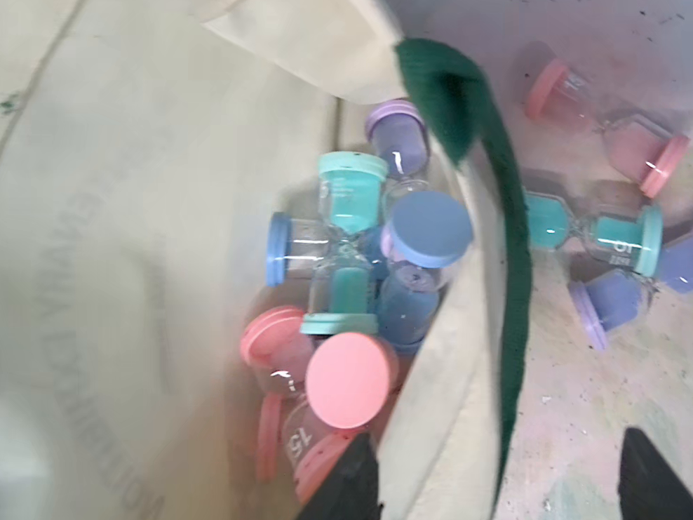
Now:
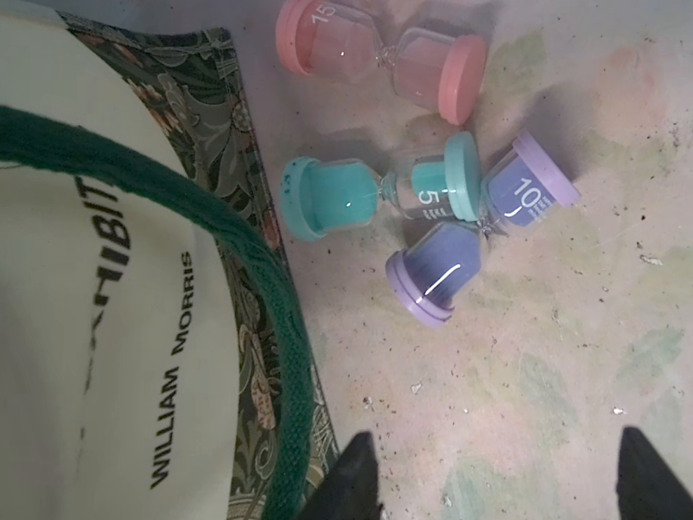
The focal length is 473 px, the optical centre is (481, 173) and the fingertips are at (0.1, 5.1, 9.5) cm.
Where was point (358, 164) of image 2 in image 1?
[558, 201]
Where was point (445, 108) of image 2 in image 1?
[650, 182]
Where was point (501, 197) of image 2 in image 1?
[679, 265]
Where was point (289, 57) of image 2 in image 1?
[535, 104]
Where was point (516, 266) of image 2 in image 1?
[659, 324]
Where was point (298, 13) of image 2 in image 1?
[556, 76]
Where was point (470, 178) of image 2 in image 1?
[660, 242]
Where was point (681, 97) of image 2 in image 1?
out of view
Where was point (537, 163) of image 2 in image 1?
out of view
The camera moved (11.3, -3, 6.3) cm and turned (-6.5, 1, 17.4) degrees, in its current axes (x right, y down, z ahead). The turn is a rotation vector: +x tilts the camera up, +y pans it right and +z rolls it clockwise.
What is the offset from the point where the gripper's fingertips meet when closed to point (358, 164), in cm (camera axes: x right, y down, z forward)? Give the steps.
Match in image 1: (558, 201)
Lens distortion: small
With the camera's turn undone = (558, 201) rotated by (6.5, -1, -17.4) degrees = (547, 125)
Shift in x = 547 − 358 = 189 px
Pixels from centre = 547 − 481 = 66 px
Depth = (focal length × move right − pixels from centre × move ahead) / shift = (473 × 11.3 − 66 × 6.3) / 189 = (5344.9 − 415.8) / 189 = 4929.1 / 189 = 26.1 cm
Right of the camera = (x − centre x) × depth / focal length = (358 − 481) × 26.1 / 473 = -6.8 cm
Down from the camera = (y − centre y) × depth / focal length = (164 − 173) × 26.1 / 473 = -0.5 cm
Offset = (right, down, depth) − fingertips = (-6.8, -0.5, 26.1) − (0.1, 5.1, 9.5) = (-6.9, -5.6, 16.6) cm
Is that point where the fingertips would close? no
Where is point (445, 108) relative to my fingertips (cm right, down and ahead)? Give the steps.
Match in image 1: (650, 182)
Lens distortion: small
With the camera's turn undone = (650, 182) rotated by (6.5, -1, -17.4) degrees = (629, 79)
Shift in x = 629 − 445 = 184 px
Pixels from centre = 629 − 481 = 148 px
Depth = (focal length × move right − pixels from centre × move ahead) / shift = (473 × 11.3 − 148 × 6.3) / 184 = (5344.9 − 932.4) / 184 = 4412.5 / 184 = 24.0 cm
Right of the camera ≈ -1.9 cm
Down from the camera ≈ -3.1 cm
Offset = (right, down, depth) − fingertips = (-1.9, -3.1, 24.0) − (0.1, 5.1, 9.5) = (-2.0, -8.2, 14.5) cm
Is that point where the fingertips would close? no
